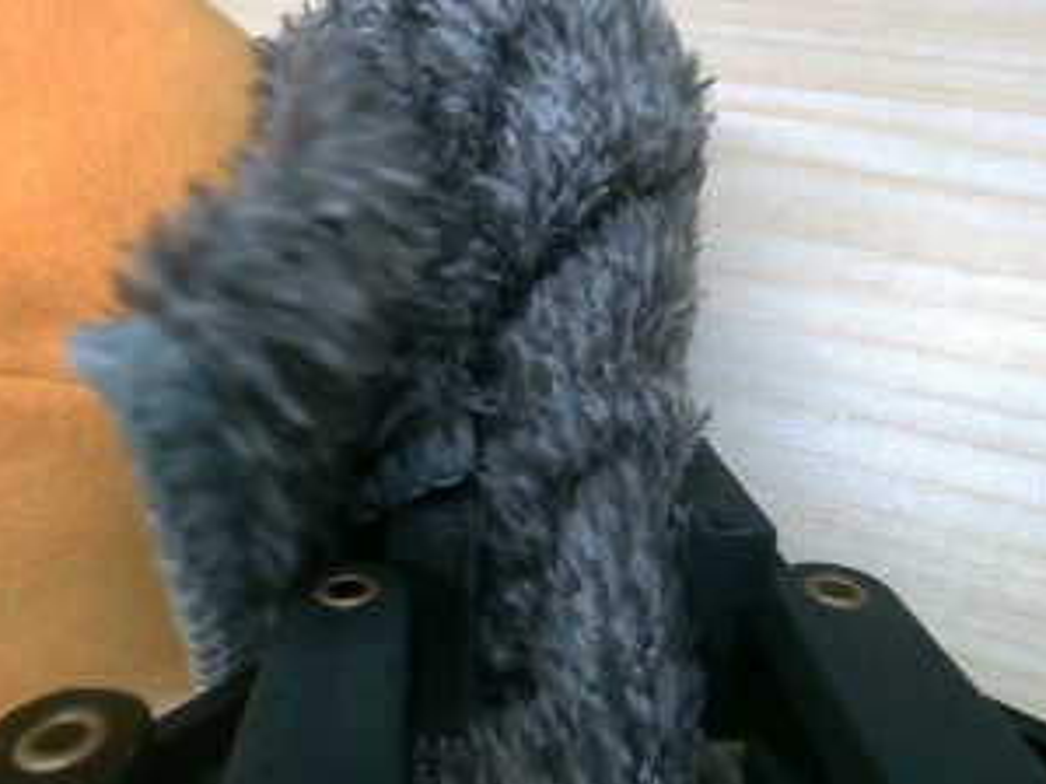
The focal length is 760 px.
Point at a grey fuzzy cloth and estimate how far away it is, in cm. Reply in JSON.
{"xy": [404, 334], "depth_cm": 8.0}
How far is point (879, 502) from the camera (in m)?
0.12
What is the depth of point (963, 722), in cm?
5.4
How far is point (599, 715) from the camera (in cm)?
7.1
